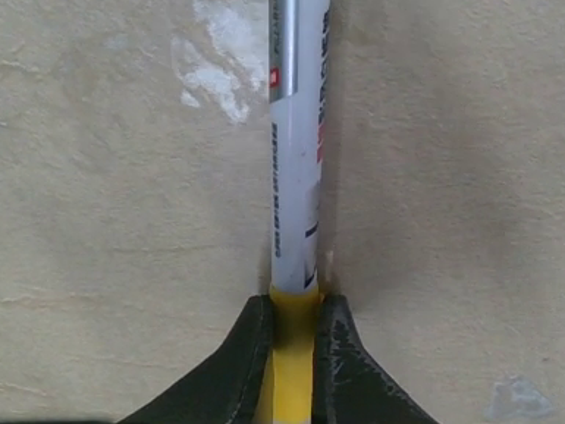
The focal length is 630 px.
Operator: Less than 90 mm between the lens and the slim white-barrelled marker pen @ (301, 66)? Return a boolean.
Robot: False
Operator: Estimate depth: the short yellow plastic pen cap @ (294, 360). Tell me briefly.
Robot: Looks like 150 mm.
Operator: Which one is more distant from the lens: pixel (546, 99) or pixel (66, 332)? Tell me briefly.
Robot: Pixel (66, 332) is further away.
Operator: Okay, pixel (228, 373) versus pixel (200, 163): which one's closer to the camera? Tell me briefly.
Robot: pixel (228, 373)
Operator: How far into the scene is pixel (291, 269), counting from the camera? Tell me briefly.
Robot: About 139 mm.
